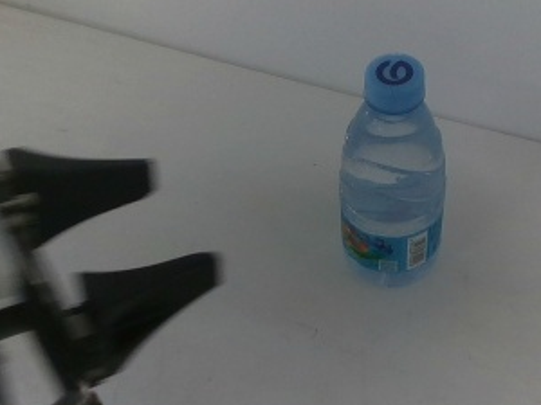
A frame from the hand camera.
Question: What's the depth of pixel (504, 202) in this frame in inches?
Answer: Close to 22.5 inches.

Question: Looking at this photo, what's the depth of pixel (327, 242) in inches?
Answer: 22.2 inches.

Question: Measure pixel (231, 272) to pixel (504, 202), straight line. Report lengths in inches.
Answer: Around 7.8 inches, point to point.

